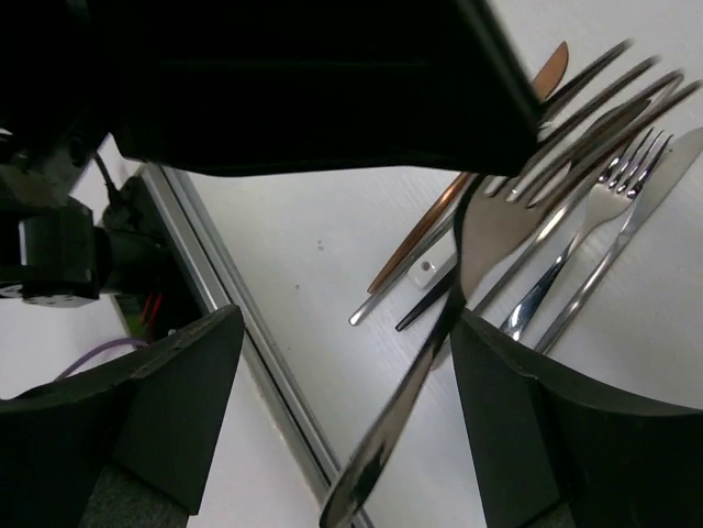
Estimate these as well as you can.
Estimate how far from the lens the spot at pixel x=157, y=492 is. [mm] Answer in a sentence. Relative to the camera, the spot at pixel x=157, y=492 sits at a depth of 89 mm.
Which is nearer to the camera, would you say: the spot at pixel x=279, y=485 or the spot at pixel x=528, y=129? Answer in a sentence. Of the spot at pixel x=528, y=129 and the spot at pixel x=279, y=485, the one nearer the lens is the spot at pixel x=528, y=129.
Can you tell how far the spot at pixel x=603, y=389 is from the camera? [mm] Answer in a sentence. The camera depth at the spot at pixel x=603, y=389 is 80 mm.
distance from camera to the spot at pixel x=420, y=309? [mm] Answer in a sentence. The estimated depth of the spot at pixel x=420, y=309 from the camera is 306 mm.
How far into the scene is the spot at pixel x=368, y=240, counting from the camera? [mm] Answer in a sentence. The camera is separated from the spot at pixel x=368, y=240 by 333 mm.
